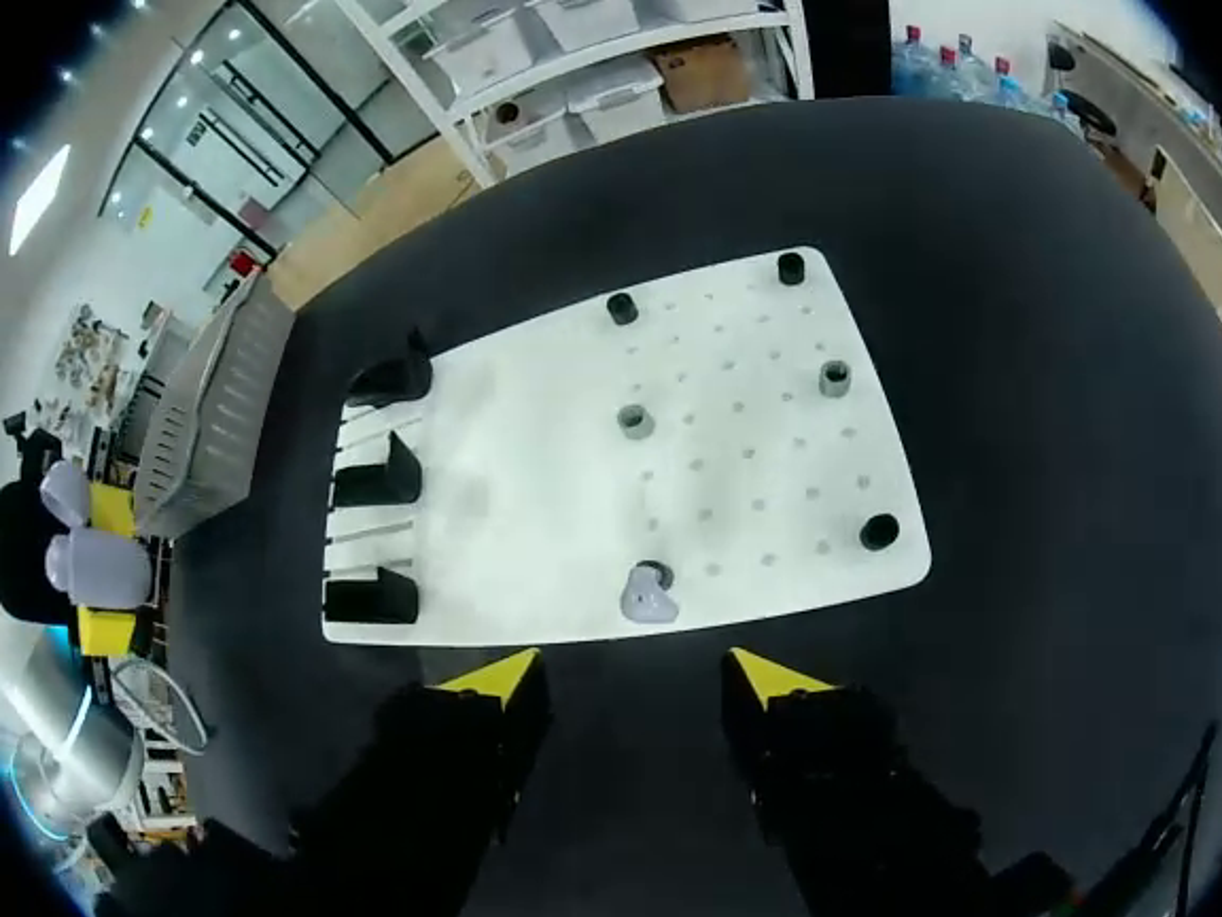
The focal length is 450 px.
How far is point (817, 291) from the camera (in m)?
0.177
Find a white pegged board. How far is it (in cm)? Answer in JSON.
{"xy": [722, 425], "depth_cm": 17.1}
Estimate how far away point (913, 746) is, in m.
0.123
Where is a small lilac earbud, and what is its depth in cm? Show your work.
Location: (643, 597)
Endpoints: (649, 563), (649, 625)
Size in pixels = 625 - 563 = 62 px
Physical size ≈ 1.9 cm
Depth = focal length · physical size / size in pixels = 450 · 1.9 / 62 = 13.8 cm
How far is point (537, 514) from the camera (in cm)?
18.1
